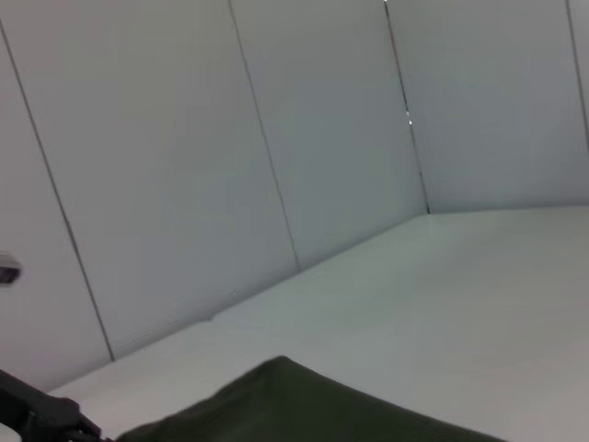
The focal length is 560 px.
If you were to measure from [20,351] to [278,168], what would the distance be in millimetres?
529

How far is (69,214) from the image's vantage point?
83.1cm

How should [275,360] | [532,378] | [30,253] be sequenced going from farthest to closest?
[30,253] → [275,360] → [532,378]

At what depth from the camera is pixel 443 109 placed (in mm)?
1182

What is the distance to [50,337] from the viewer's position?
0.815m

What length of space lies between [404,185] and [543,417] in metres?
0.861

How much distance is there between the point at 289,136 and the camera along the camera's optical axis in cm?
108.3

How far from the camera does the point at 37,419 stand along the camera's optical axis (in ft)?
1.568

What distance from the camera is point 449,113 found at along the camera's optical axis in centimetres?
117.3

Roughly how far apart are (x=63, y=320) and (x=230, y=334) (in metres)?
0.244

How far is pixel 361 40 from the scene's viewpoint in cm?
119.5

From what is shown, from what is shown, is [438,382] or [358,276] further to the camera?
[358,276]

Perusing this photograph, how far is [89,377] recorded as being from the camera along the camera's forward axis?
2.668ft

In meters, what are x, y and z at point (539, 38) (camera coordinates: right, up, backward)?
(0.416, 0.321, -0.977)

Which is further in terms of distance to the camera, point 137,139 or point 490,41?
point 490,41

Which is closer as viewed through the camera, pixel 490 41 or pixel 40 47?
pixel 40 47

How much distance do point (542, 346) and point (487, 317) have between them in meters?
0.104

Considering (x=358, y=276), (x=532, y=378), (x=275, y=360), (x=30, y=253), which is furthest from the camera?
(x=358, y=276)

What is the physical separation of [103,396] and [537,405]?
528 millimetres

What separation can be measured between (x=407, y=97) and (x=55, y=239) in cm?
79.7

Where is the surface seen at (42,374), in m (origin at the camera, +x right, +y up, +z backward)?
(-0.369, -0.217, -0.809)

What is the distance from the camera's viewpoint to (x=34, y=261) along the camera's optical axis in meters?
0.802

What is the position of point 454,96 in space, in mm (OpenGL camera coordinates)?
(316, 261, -1151)
